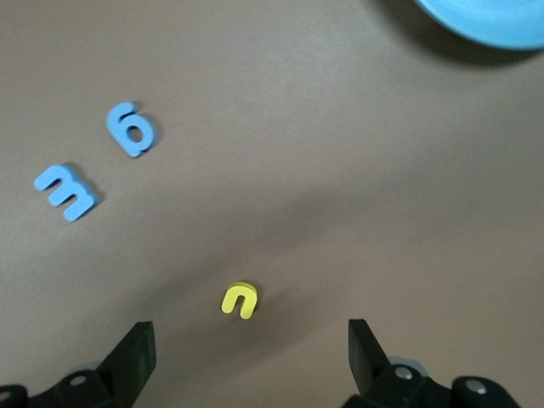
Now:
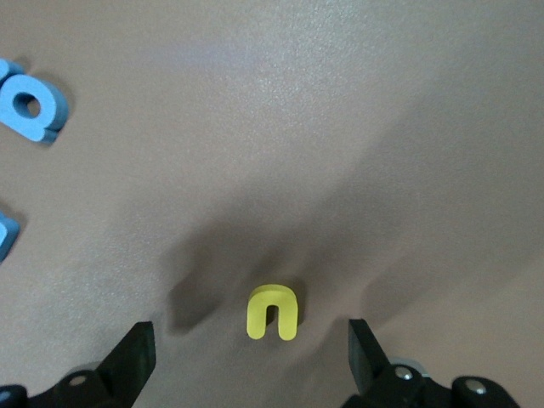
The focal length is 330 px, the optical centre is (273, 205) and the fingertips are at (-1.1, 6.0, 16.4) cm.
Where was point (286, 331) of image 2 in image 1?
[245, 313]
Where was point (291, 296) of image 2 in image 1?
[254, 292]
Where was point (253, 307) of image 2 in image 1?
[229, 294]
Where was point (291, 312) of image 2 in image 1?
[252, 301]
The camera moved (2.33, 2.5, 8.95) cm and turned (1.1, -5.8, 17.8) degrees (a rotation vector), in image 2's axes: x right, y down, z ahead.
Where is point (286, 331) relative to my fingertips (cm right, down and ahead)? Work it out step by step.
In image 1: (245, 313)
Lens distortion: small
Without the rotation = (245, 313) rotated by (-1.1, 5.8, -17.8) degrees = (313, 318)
Shift in x = 313 - 286 = 27 px
Pixels from centre = 313 - 273 = 40 px
Depth = (focal length * move right - pixels from centre * move ahead) / shift = (330 * 2.33 - 40 * 8.95) / 27 = (768.9 - 358) / 27 = 410.9 / 27 = 15.2 cm
Right of the camera = (x - centre x) * depth / focal length = (286 - 273) * 15.2 / 330 = 0.6 cm
Down from the camera = (y - centre y) * depth / focal length = (331 - 205) * 15.2 / 330 = 5.8 cm
From the fingertips = (right, down, depth) - fingertips = (0.6, 5.8, 15.2) - (-1.1, 6.0, 16.4) = (1.7, -0.2, -1.2) cm
Between the fingers? yes
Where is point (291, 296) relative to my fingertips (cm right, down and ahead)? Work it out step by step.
In image 1: (254, 292)
Lens distortion: small
Without the rotation = (254, 292) rotated by (-1.1, 5.8, -17.8) degrees = (316, 296)
Shift in x = 316 - 291 = 25 px
Pixels from centre = 316 - 273 = 43 px
Depth = (focal length * move right - pixels from centre * move ahead) / shift = (330 * 2.33 - 43 * 8.95) / 25 = (768.9 - 384.85) / 25 = 384.05 / 25 = 15.4 cm
Right of the camera = (x - centre x) * depth / focal length = (291 - 273) * 15.4 / 330 = 0.8 cm
Down from the camera = (y - centre y) * depth / focal length = (296 - 205) * 15.4 / 330 = 4.2 cm
From the fingertips = (right, down, depth) - fingertips = (0.8, 4.2, 15.4) - (-1.1, 6.0, 16.4) = (1.9, -1.8, -1.0) cm
Between the fingers? maybe
